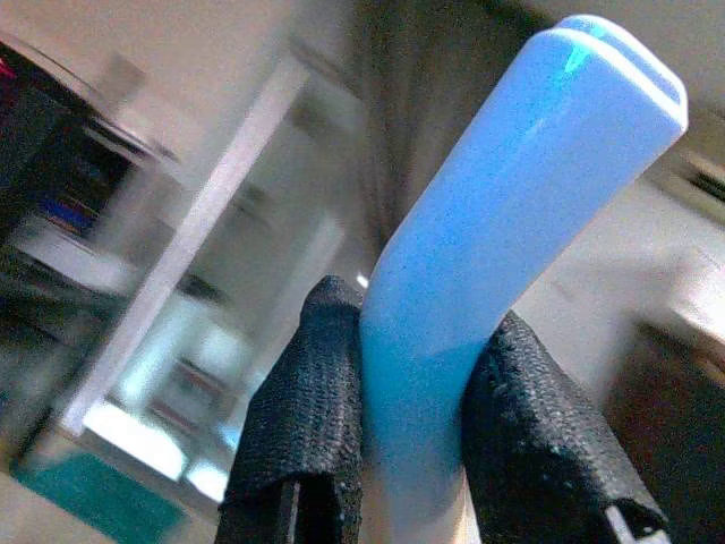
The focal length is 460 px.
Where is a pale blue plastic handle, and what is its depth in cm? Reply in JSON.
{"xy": [585, 108], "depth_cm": 6.0}
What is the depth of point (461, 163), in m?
0.07
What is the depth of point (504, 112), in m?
0.06
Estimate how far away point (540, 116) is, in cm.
6.1
